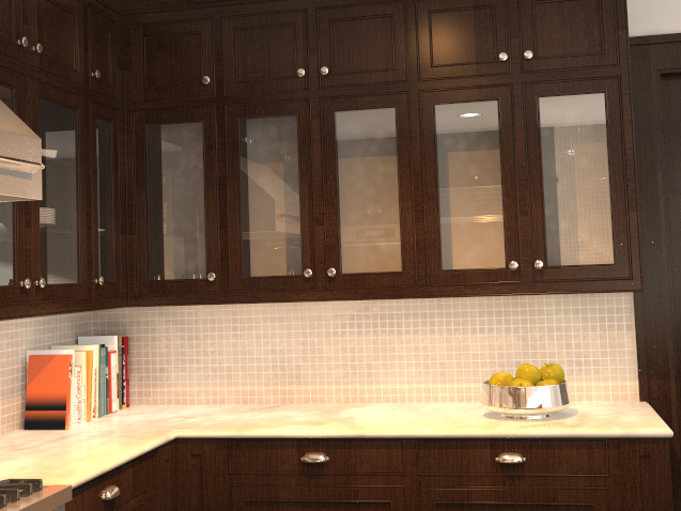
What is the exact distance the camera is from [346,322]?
154 inches

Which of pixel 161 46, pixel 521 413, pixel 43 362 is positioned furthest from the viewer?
pixel 161 46

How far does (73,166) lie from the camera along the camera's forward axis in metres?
3.38

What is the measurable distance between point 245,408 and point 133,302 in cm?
63

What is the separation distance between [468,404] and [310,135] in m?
1.23

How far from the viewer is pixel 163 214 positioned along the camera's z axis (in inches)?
148

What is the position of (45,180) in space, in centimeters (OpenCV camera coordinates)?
(-100, -26, 318)

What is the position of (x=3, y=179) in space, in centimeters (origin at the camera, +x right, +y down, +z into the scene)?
(-85, -19, 237)

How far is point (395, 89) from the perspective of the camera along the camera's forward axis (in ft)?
11.8

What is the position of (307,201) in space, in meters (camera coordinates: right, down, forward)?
(-0.13, -0.21, 3.65)

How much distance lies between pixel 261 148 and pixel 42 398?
4.09ft

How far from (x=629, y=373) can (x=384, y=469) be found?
109 cm

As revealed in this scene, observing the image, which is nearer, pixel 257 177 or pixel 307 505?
pixel 307 505

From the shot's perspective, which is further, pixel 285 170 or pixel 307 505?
pixel 285 170

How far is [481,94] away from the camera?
352cm

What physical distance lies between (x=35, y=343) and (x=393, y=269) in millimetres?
1409

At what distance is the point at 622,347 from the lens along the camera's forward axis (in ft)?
12.1

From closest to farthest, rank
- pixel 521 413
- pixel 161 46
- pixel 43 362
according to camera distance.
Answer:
pixel 521 413 → pixel 43 362 → pixel 161 46

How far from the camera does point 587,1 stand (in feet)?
11.3

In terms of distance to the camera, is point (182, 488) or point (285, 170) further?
point (285, 170)

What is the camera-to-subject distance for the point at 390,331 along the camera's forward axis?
12.7 ft

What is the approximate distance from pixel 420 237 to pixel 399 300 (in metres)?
0.41

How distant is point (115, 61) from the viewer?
12.3 ft
